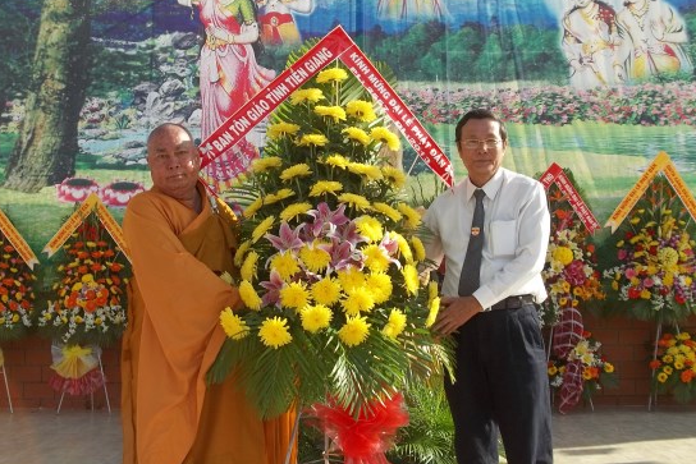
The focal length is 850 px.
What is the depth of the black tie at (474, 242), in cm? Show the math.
Opposite edges: (482, 190), (467, 296)
Real span ≈ 34.4 cm
Apparent span = √((482 - 467)² + (296 - 190)²) = 107 px
Distance = focal length · real span / apparent span = 850 · 34.4 / 107 = 273.3 cm
